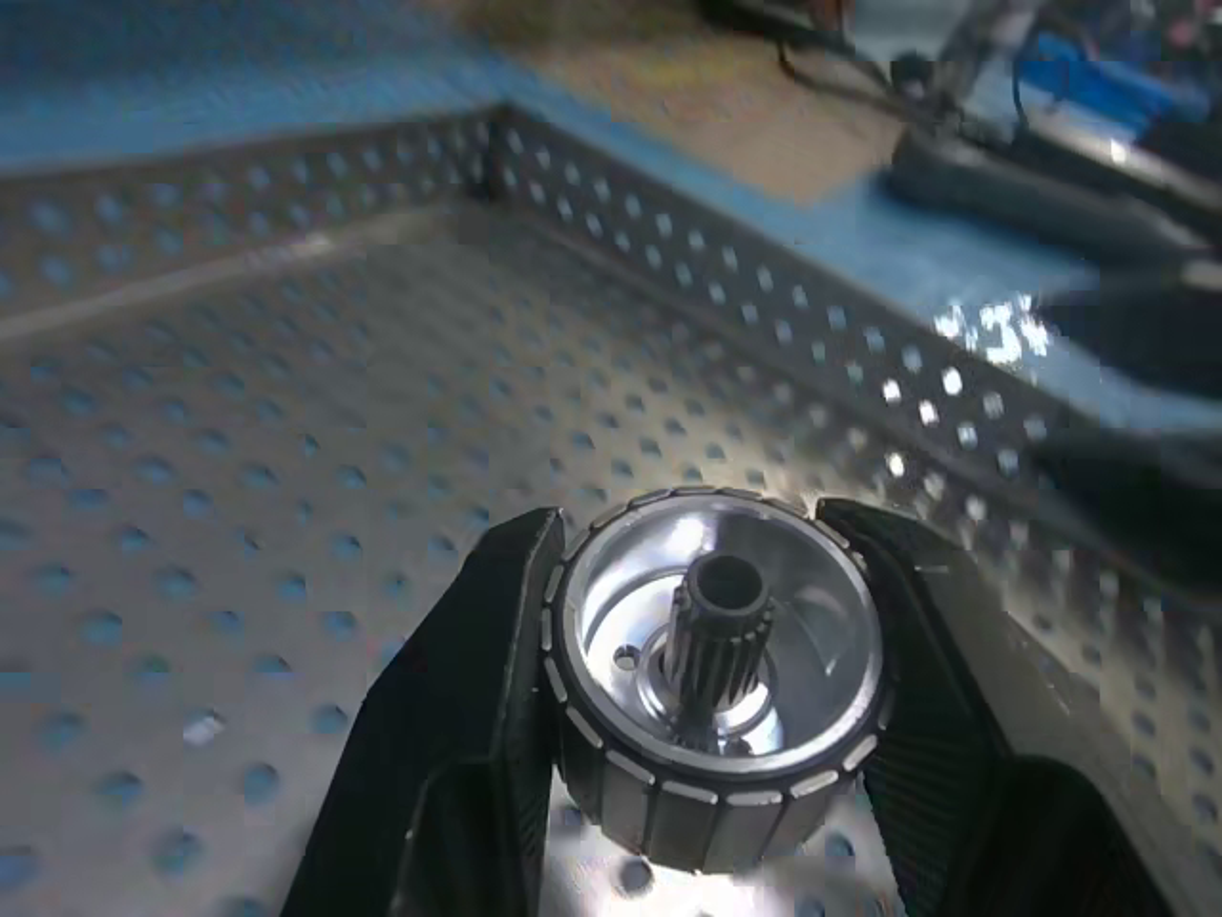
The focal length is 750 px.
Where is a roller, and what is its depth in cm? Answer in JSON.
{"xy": [715, 667], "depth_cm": 7.8}
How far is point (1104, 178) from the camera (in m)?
0.52
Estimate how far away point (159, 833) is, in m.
0.11
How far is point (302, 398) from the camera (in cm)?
19.1
